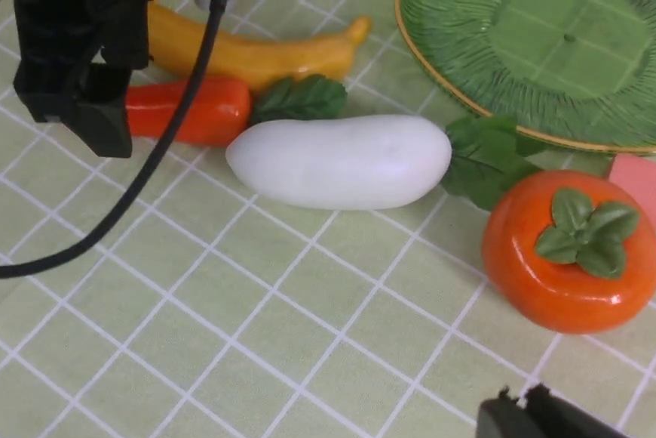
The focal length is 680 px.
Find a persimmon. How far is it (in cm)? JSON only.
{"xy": [571, 244], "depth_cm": 34.4}
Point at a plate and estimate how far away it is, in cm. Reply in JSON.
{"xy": [598, 69], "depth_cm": 46.1}
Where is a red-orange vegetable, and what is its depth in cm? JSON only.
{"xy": [216, 119], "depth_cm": 42.2}
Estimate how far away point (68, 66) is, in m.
0.314
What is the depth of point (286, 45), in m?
0.445
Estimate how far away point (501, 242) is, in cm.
35.6
